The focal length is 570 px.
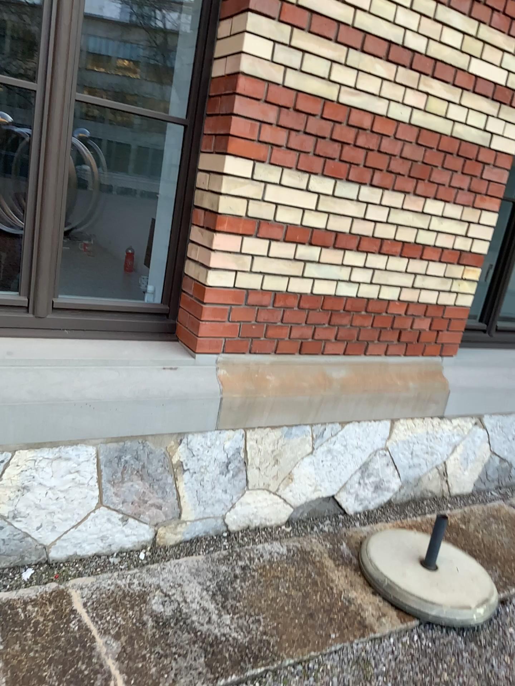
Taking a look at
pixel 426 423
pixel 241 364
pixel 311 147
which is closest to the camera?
pixel 311 147

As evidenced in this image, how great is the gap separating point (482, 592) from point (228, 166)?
80.4 inches

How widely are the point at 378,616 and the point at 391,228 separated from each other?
65.1 inches

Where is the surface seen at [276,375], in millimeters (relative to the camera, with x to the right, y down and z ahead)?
(87, 175, 2502)

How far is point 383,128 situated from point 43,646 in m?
2.31

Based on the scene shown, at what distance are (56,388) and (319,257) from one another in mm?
1199

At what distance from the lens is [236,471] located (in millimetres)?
2490

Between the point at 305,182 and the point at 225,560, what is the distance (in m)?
1.61

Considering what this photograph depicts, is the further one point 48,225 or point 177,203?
point 177,203

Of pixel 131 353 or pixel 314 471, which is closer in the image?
pixel 131 353

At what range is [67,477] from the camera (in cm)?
211

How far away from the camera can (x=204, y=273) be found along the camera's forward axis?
2316 millimetres

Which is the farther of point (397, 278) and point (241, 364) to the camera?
point (397, 278)

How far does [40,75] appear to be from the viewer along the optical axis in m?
2.01

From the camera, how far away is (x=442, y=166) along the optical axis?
2.63 m

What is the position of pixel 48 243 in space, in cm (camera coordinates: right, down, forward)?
(-78, -34, 212)

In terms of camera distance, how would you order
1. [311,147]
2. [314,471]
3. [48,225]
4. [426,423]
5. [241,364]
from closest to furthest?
[48,225], [311,147], [241,364], [314,471], [426,423]

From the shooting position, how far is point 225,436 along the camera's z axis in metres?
2.40

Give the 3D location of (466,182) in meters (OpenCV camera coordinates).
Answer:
(1.01, -0.74, 2.74)

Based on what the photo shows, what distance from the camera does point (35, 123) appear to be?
2.02m

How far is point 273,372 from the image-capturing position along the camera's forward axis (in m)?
2.50

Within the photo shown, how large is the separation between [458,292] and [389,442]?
87 centimetres

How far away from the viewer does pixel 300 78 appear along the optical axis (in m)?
2.18
